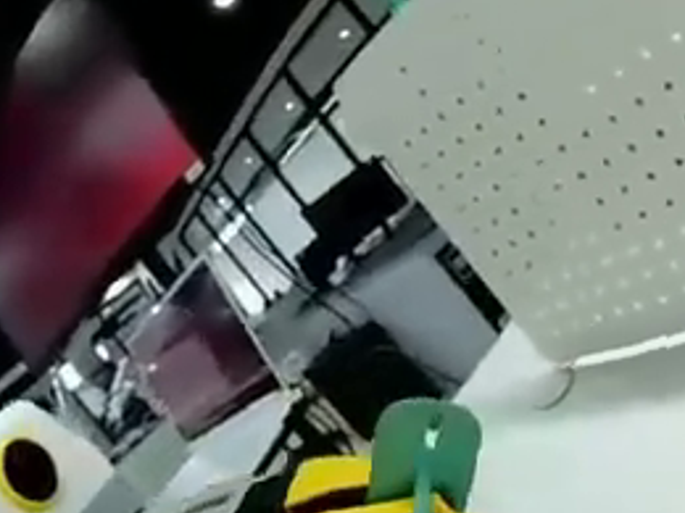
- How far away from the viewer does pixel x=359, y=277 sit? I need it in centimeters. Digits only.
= 267.4
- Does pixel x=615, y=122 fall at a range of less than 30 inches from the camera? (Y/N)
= Y
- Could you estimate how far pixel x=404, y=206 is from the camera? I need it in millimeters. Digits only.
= 3164
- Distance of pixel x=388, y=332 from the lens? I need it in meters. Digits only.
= 2.672
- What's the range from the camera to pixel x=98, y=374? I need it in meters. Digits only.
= 5.729
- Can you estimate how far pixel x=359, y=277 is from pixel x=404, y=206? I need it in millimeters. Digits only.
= 681
